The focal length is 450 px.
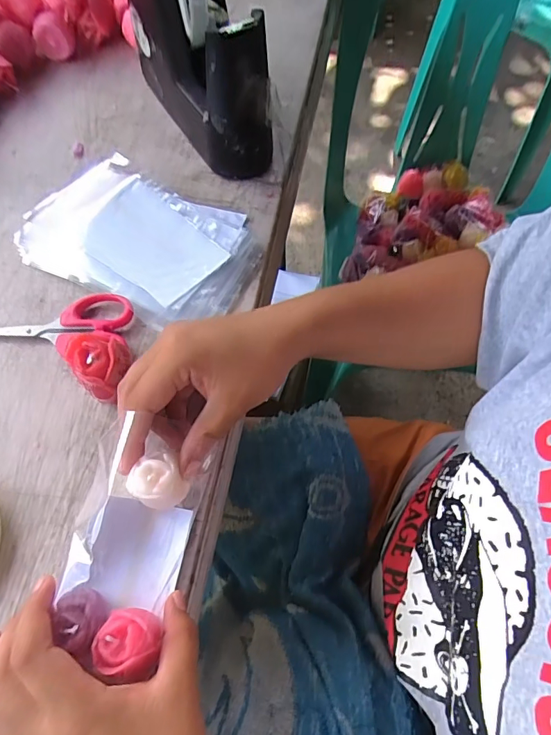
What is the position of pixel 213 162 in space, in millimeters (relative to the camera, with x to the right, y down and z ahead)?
(-53, -167, 424)

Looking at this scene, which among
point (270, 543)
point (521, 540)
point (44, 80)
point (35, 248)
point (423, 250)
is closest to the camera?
point (521, 540)

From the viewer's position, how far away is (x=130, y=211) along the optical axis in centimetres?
39.4

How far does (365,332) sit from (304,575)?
0.820 ft

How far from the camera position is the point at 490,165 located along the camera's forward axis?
1.601 m

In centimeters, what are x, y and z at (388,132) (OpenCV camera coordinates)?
(38.0, -74.5, 166.3)

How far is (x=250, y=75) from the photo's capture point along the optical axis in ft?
1.208

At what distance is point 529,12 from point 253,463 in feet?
4.340

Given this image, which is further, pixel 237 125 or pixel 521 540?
pixel 237 125

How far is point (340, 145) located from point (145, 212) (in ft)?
1.897

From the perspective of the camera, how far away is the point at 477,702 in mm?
206

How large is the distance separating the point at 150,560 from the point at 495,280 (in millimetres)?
308

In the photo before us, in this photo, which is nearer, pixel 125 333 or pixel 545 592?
pixel 545 592

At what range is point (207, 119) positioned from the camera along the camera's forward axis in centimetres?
39.5

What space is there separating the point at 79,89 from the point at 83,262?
0.222 metres

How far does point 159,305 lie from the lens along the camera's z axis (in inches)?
13.77

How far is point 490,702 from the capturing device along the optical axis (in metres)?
0.198

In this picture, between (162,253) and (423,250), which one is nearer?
(162,253)

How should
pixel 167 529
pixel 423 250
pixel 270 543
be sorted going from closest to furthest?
pixel 167 529
pixel 270 543
pixel 423 250

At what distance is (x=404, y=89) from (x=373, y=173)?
0.427 meters

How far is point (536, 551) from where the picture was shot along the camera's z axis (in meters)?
0.215

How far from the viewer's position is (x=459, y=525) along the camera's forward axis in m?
0.281

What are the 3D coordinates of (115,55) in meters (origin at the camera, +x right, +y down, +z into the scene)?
(-0.162, -0.303, 0.520)
